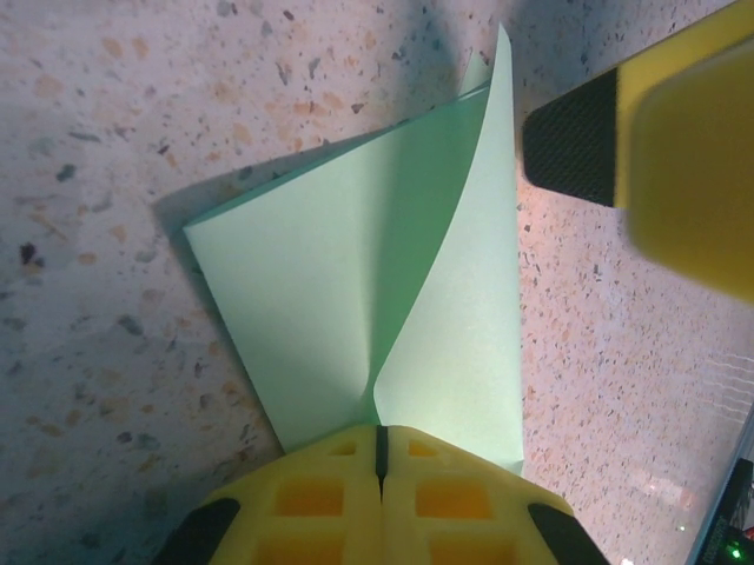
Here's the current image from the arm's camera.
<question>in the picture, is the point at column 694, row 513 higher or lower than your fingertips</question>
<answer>Lower</answer>
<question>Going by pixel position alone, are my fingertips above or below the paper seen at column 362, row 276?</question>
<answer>Below</answer>
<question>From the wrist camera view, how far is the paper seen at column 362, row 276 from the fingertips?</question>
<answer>About 3.7 centimeters</answer>
